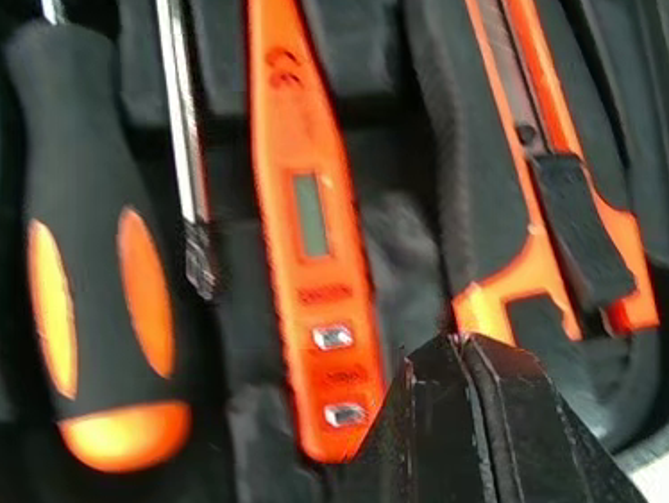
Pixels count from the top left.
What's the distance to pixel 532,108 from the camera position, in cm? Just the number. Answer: 13.9
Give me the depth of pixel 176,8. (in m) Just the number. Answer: 0.147
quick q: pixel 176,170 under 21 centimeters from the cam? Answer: Yes
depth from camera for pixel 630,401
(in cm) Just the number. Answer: 11.7
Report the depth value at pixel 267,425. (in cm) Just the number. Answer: 12.3
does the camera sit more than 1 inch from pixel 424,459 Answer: Yes
